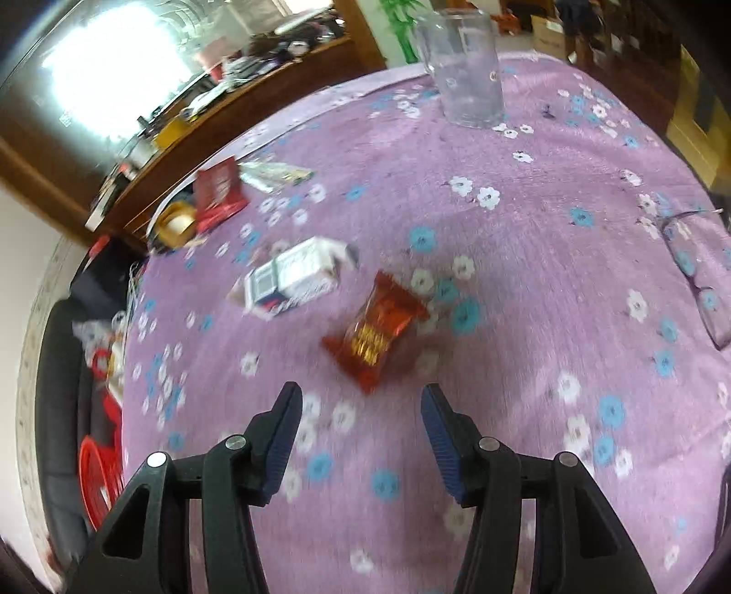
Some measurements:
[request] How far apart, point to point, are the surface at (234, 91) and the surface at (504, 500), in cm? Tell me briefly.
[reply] Looks like 83 cm.
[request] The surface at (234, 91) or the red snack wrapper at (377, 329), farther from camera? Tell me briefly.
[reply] The surface at (234, 91) is the farther one.
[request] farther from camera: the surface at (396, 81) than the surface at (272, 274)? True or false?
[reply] True.
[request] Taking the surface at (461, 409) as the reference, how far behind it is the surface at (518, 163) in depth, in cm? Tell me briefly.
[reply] Something like 5 cm.
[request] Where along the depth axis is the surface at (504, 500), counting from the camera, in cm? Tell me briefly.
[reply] Somewhere near 5 cm.
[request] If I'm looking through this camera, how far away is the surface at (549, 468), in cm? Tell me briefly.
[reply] That's 6 cm.
